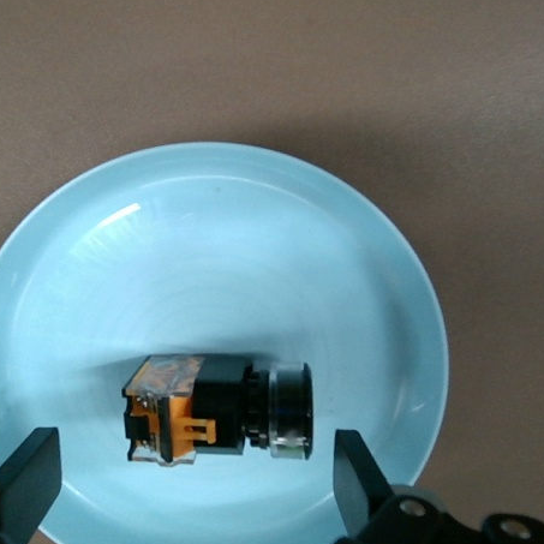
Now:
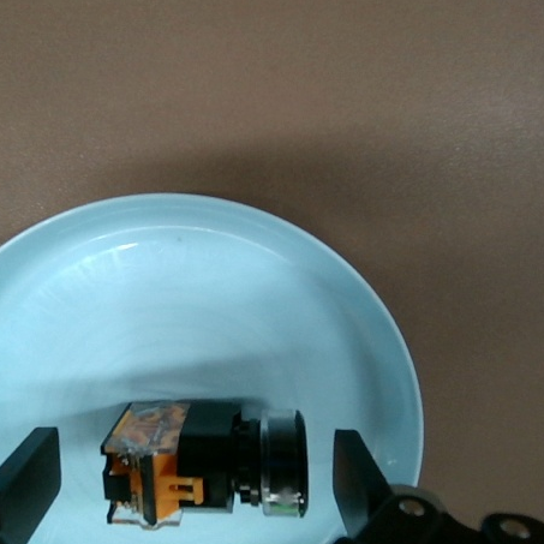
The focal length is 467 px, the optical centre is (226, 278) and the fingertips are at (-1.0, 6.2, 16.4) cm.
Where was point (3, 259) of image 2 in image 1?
[51, 208]
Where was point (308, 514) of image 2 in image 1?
[312, 457]
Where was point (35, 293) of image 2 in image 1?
[82, 240]
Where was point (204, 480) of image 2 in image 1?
[217, 422]
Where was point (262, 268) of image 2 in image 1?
[298, 218]
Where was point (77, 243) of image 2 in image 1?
[121, 192]
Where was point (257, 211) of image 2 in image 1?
[296, 161]
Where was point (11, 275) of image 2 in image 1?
[61, 222]
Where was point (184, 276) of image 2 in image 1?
[222, 226]
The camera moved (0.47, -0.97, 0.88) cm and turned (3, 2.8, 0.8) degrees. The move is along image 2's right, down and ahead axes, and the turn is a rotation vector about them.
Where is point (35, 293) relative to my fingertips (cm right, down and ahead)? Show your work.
Same point in image 1: (82, 240)
Lens distortion: small
With the camera's turn undone = (82, 240) rotated by (-3, -2.8, -0.8) degrees = (57, 266)
Disparity in y = 266 - 293 = -27 px
Pixels from centre = 266 - 278 = -12 px
Depth = (focal length * move down - pixels from centre * move ahead) / disparity = (467 * (-0.97) - (-12) * 0.88) / (-27) = (-452.99 - (-10.56)) / (-27) = -442.43 / (-27) = 16.4 cm
Right of the camera = (x - centre x) * depth / focal length = (35 - 226) * 16.4 / 467 = -6.7 cm
Down from the camera = (y - centre y) * depth / focal length = (293 - 278) * 16.4 / 467 = 0.5 cm
From the fingertips = (right, down, depth) - fingertips = (-6.7, 0.5, 16.4) - (-1.0, 6.2, 16.4) = (-5.7, -5.7, 0.0) cm
Would closing now pinch that exact spot? no
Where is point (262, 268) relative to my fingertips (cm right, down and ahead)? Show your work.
Same point in image 1: (298, 218)
Lens distortion: small
With the camera's turn undone = (298, 218) rotated by (-3, -2.8, -0.8) degrees = (274, 242)
Disparity in y = 242 - 268 = -26 px
Pixels from centre = 242 - 278 = -36 px
Depth = (focal length * move down - pixels from centre * move ahead) / disparity = (467 * (-0.97) - (-36) * 0.88) / (-26) = (-452.99 - (-31.68)) / (-26) = -421.31 / (-26) = 16.2 cm
Right of the camera = (x - centre x) * depth / focal length = (262 - 226) * 16.2 / 467 = 1.2 cm
Down from the camera = (y - centre y) * depth / focal length = (268 - 278) * 16.2 / 467 = -0.3 cm
From the fingertips = (right, down, depth) - fingertips = (1.2, -0.3, 16.2) - (-1.0, 6.2, 16.4) = (2.2, -6.5, -0.2) cm
Would closing now pinch that exact spot? no
